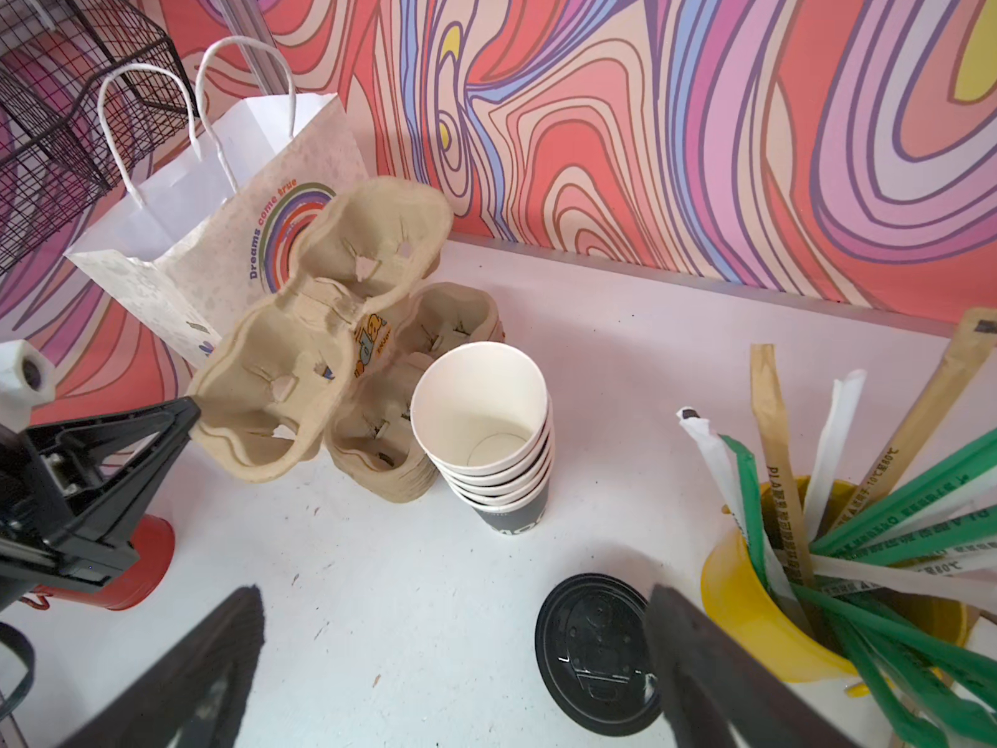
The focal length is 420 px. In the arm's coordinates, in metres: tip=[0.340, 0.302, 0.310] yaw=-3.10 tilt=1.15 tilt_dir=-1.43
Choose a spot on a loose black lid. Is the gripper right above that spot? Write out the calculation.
Loose black lid: pixel (592, 652)
Spot straight below the gripper: (537, 699)
Error right in the image ≈ 0.045 m
Error up in the image ≈ 0.024 m
Image right, in the arm's axes = (cos(yaw), sin(yaw)) = (cos(-3.10), sin(-3.10)) = (-0.999, -0.042)
Image up, in the arm's axes = (-sin(yaw), cos(yaw)) = (0.042, -0.999)
Move = error right × image right + error up × image up = 0.045 × (-0.999, -0.042) + 0.024 × (0.042, -0.999) = (-0.044, -0.026) m
New position = tip + move = (0.340, 0.302) + (-0.044, -0.026) = (0.296, 0.276) m
Length of the move = √((-0.044)² + (-0.026)²) = 0.051 m
Lined up (within 0.02 m)? 0.051 ≥ 0.02, so no
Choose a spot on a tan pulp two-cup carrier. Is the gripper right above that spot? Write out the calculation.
Tan pulp two-cup carrier: pixel (321, 325)
Spot straight below the gripper: (537, 699)
Error right in the image ≈ -0.099 m
Error up in the image ≈ 0.162 m
Image right, in the arm's axes = (cos(yaw), sin(yaw)) = (cos(-3.10), sin(-3.10)) = (-0.999, -0.042)
Image up, in the arm's axes = (-sin(yaw), cos(yaw)) = (0.042, -0.999)
Move = error right × image right + error up × image up = -0.099 × (-0.999, -0.042) + 0.162 × (0.042, -0.999) = (0.106, -0.158) m
New position = tip + move = (0.340, 0.302) + (0.106, -0.158) = (0.446, 0.144) m
Length of the move = √(0.106² + (-0.158)²) = 0.190 m
Lined up (within 0.02 m)? 0.190 ≥ 0.02, so no
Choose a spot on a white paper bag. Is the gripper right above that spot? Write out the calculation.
White paper bag: pixel (184, 213)
Spot straight below the gripper: (537, 699)
Error right in the image ≈ -0.265 m
Error up in the image ≈ 0.320 m
Image right, in the arm's axes = (cos(yaw), sin(yaw)) = (cos(-3.10), sin(-3.10)) = (-0.999, -0.042)
Image up, in the arm's axes = (-sin(yaw), cos(yaw)) = (0.042, -0.999)
Move = error right × image right + error up × image up = -0.265 × (-0.999, -0.042) + 0.320 × (0.042, -0.999) = (0.278, -0.309) m
New position = tip + move = (0.340, 0.302) + (0.278, -0.309) = (0.618, -0.007) m
Length of the move = √(0.278² + (-0.309)²) = 0.416 m
Lined up (within 0.02 m)? 0.416 ≥ 0.02, so no
